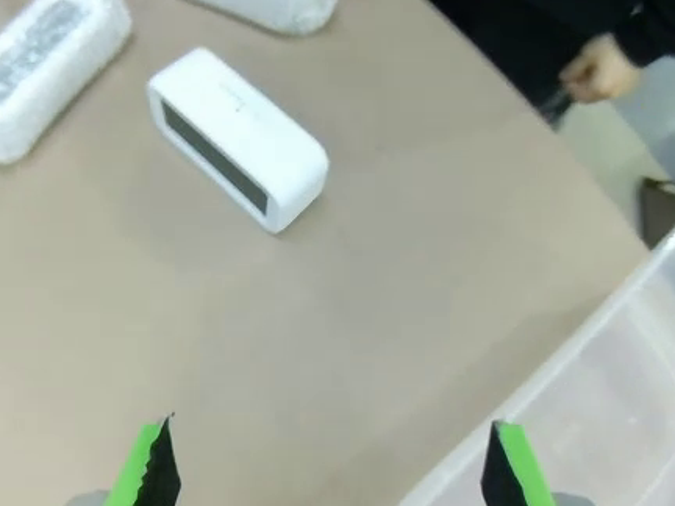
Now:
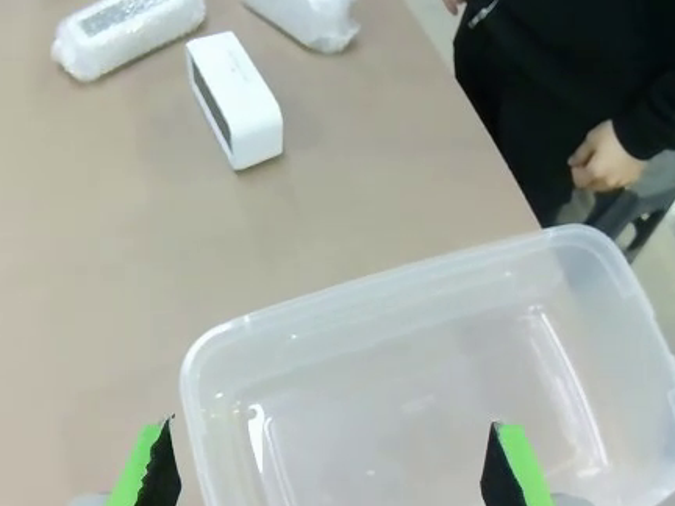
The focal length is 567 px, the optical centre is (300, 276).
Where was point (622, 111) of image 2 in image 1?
[623, 23]
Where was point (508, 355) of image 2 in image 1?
[621, 346]
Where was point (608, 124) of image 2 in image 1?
[607, 37]
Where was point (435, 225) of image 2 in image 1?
[510, 226]
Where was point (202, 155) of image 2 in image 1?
[215, 221]
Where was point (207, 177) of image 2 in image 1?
[236, 250]
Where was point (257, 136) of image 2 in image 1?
[300, 191]
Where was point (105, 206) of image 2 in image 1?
[123, 332]
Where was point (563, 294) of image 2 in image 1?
[660, 271]
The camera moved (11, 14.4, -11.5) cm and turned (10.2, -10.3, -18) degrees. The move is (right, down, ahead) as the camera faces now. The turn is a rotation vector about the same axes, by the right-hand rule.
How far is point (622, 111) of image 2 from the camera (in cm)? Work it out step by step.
Same point in image 1: (623, 23)
Lens distortion: too large to triangulate
Depth ≈ 58.9 cm
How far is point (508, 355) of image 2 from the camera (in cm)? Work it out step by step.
Same point in image 1: (621, 346)
Lens distortion: too large to triangulate
Depth ≈ 44.6 cm
